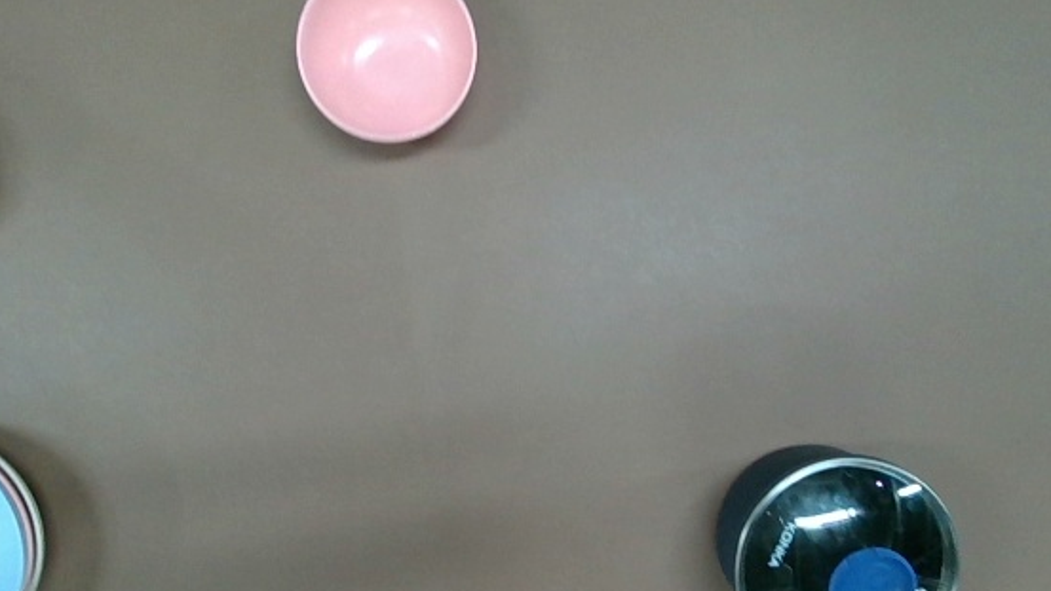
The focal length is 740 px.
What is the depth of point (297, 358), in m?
0.625
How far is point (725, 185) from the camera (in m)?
0.611
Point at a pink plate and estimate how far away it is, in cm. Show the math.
Location: (386, 48)
Opposite edges: (297, 48), (476, 48)
Span in pixels = 476 − 297 = 179 px
Physical span ≈ 13.9 cm
Depth = focal length × physical span ÷ span in pixels = 740 × 13.9 ÷ 179 = 57.5 cm
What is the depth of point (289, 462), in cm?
63.1
